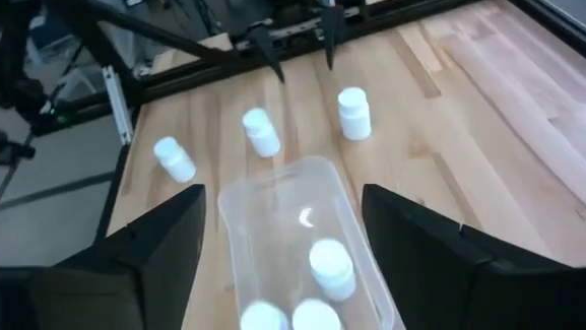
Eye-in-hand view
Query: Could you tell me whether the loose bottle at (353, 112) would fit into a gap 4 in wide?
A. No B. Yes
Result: B
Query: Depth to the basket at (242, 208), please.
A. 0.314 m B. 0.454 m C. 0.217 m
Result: B
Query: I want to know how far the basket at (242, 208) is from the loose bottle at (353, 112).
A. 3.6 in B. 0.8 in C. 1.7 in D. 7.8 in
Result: D
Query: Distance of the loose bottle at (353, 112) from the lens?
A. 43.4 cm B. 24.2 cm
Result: A
